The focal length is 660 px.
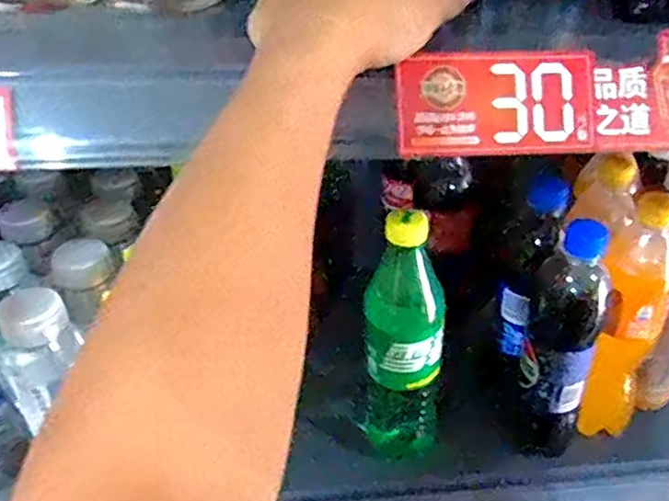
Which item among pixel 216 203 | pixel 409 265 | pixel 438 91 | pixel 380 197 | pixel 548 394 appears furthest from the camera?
pixel 380 197

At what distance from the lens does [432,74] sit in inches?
12.94

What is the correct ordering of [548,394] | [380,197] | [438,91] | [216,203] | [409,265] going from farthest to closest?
[380,197]
[548,394]
[409,265]
[438,91]
[216,203]

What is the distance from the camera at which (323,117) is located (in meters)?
0.265

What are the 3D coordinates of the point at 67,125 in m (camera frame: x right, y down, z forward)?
(-0.131, -0.062, 0.343)

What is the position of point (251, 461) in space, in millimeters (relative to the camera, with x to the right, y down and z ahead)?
(-26, 69, 217)

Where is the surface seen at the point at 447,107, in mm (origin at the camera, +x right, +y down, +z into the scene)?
(58, -73, 329)

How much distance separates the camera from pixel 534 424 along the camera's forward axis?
59.8cm

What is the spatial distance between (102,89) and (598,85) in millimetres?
254

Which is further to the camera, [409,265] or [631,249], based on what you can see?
[631,249]

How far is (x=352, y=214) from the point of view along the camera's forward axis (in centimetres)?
71.6

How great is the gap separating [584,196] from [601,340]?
0.124 metres

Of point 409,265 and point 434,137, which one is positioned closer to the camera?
point 434,137

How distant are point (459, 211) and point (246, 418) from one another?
1.340 feet

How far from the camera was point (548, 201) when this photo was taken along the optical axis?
52.7cm

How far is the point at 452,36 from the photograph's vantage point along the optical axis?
552 millimetres

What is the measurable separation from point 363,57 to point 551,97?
0.108 metres

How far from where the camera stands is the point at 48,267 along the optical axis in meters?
0.522

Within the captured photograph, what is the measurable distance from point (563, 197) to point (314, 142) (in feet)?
1.084

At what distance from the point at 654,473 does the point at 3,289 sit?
56.1 cm

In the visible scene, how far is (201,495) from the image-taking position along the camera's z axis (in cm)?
19.6

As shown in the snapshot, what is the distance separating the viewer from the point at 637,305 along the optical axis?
19.53 inches
